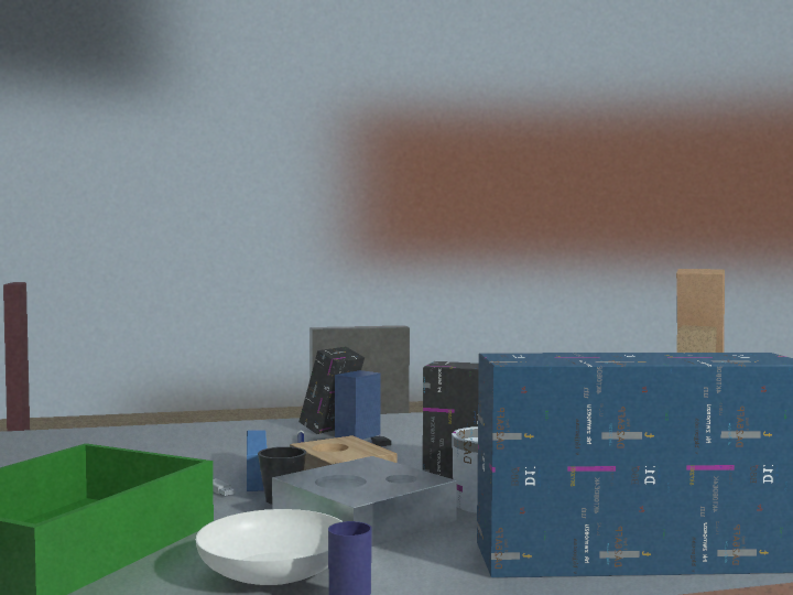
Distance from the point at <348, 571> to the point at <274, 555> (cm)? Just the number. 12.5
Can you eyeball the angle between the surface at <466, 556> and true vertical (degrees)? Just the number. 90
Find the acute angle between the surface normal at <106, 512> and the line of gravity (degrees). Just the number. 90
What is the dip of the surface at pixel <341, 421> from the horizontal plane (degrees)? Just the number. 90
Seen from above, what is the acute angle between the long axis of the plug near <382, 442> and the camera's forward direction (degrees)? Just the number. 25
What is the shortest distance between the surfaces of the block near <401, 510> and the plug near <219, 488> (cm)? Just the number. 8.2
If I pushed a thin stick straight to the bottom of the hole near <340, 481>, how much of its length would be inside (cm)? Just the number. 0.4
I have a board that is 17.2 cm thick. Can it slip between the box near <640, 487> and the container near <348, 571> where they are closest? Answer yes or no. no
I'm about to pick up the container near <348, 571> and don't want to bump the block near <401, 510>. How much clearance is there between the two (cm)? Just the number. 8.5
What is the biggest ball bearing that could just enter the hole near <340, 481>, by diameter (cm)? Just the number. 4.8
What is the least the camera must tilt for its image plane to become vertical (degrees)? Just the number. 4
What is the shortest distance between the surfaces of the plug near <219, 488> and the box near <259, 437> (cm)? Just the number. 1.5
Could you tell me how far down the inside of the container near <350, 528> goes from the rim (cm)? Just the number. 5.2
